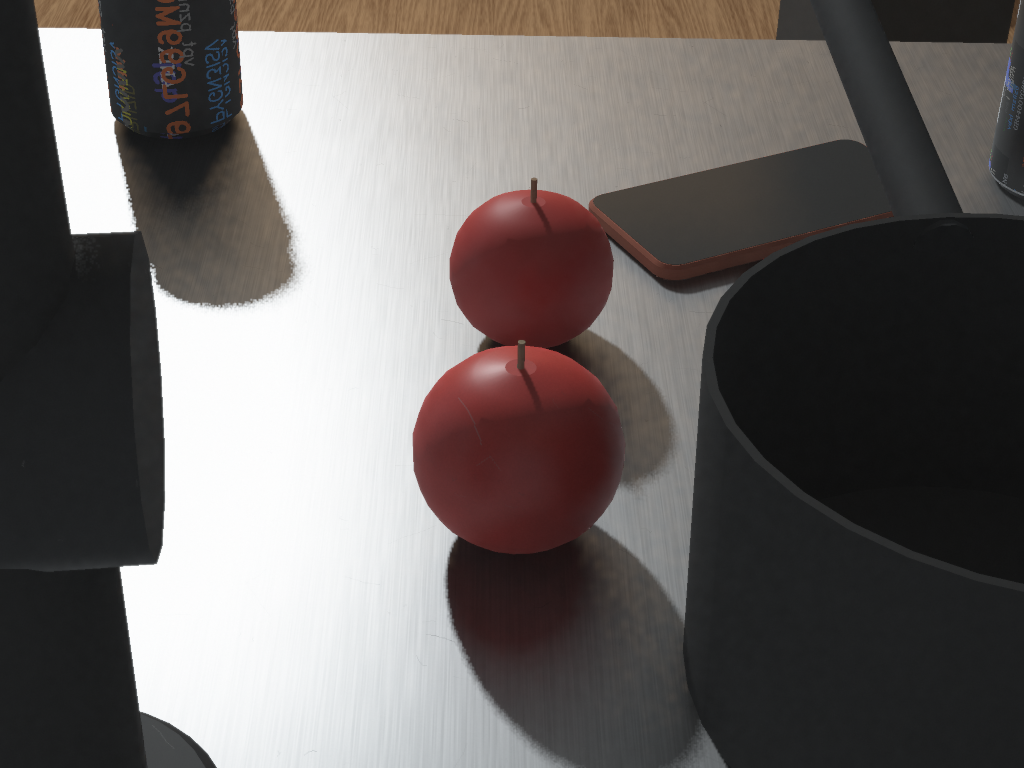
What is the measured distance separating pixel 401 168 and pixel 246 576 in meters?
0.31

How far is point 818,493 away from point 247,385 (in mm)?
230

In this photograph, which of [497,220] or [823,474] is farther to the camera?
[497,220]

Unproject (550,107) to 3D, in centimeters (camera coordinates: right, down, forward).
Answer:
(2.0, -14.6, 91.6)

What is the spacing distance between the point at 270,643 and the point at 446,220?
29.5cm

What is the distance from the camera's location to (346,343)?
72.0 cm

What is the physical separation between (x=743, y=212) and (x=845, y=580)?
0.38 metres

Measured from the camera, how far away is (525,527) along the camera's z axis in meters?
0.58

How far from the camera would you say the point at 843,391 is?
60.9 cm

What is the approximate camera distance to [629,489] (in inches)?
25.26

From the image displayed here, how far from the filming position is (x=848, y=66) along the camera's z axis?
0.65 m

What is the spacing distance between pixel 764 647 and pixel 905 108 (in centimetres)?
23.3

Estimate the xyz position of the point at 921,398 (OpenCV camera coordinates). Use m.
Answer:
(0.146, 0.005, 0.619)

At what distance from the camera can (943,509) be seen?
629 mm

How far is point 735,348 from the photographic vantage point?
21.68 inches

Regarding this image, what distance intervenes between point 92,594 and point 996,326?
341 millimetres

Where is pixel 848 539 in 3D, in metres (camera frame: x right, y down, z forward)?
(0.086, 0.040, 0.442)

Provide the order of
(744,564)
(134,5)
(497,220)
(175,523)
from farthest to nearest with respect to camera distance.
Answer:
(134,5), (497,220), (175,523), (744,564)

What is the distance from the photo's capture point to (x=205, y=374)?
0.70m

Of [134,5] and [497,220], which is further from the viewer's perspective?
[134,5]

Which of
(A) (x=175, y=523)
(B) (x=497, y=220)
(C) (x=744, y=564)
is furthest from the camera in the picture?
(B) (x=497, y=220)

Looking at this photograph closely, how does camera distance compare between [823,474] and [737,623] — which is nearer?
[737,623]

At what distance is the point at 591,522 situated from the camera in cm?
59.1
